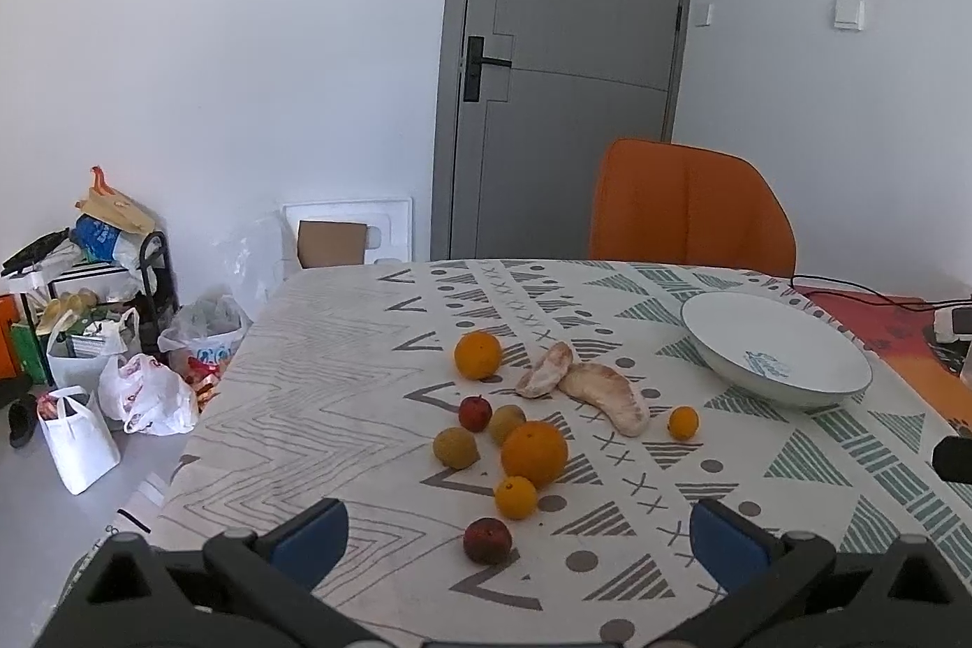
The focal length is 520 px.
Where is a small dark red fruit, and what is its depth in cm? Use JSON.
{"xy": [485, 539], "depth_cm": 26.4}
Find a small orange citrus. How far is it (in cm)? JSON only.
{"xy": [535, 450], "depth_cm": 31.1}
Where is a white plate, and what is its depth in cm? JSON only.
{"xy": [769, 346], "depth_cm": 51.6}
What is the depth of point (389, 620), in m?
0.228
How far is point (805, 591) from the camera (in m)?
0.073
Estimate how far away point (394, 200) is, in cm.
171.1
